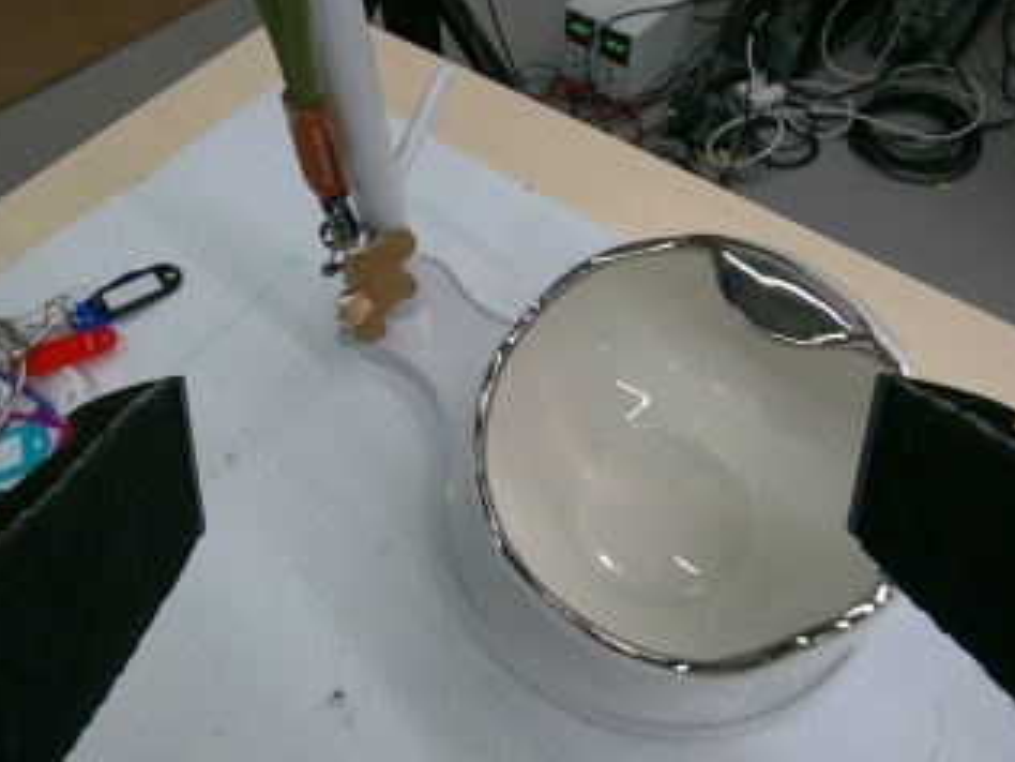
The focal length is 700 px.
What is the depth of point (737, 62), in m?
1.357
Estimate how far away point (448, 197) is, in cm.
38.6
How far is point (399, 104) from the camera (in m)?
0.453
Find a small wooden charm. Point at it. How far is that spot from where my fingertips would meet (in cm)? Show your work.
Where the fingertips would meet: at (504, 416), depth ≈ 11.2 cm
Small wooden charm: at (370, 281), depth ≈ 28.7 cm
Ahead = object depth − fingertip depth = 28.7 − 11.2 = 17.5 cm
Right of the fingertips ≈ -4.1 cm
Down from the fingertips ≈ -4.5 cm
Total distance = √(ahead² + right² + down²) = √(17.5² + (-4.1)² + (-4.5)²) = 18.5 cm
